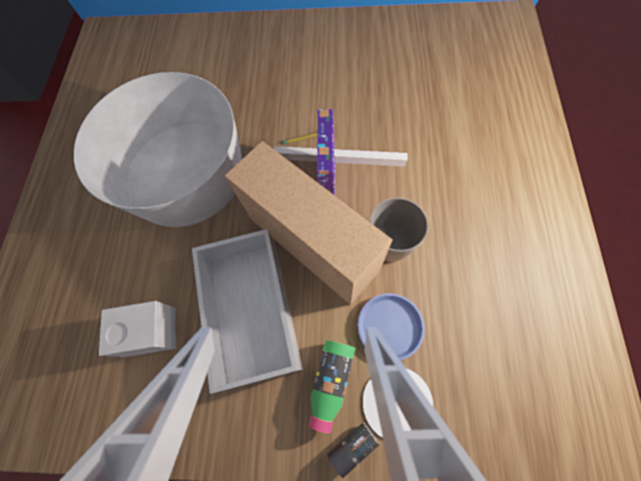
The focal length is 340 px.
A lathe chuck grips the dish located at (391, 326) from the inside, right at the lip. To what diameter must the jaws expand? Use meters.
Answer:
0.090
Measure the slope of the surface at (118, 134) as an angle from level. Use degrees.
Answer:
81
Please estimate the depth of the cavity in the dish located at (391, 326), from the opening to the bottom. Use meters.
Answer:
0.011
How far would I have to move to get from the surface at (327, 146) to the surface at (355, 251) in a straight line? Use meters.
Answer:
0.152
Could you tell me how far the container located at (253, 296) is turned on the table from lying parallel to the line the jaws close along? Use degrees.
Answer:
76
